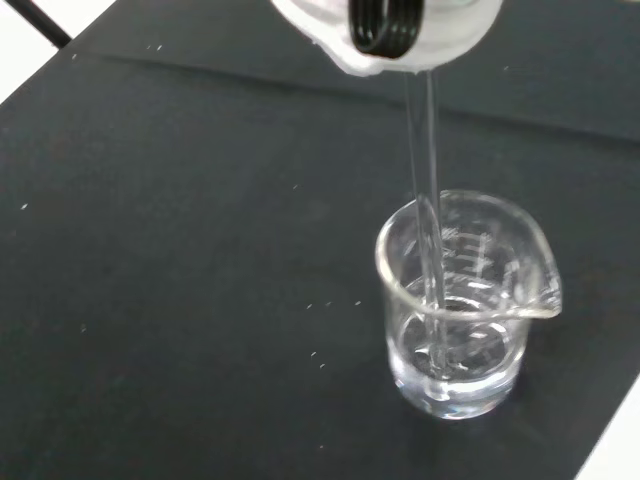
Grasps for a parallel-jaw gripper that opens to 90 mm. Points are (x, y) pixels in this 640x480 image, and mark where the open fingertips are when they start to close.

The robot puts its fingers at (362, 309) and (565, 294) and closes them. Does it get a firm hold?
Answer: Yes

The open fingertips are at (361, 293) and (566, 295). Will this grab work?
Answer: Yes

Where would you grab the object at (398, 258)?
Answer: [[361, 276], [570, 299]]

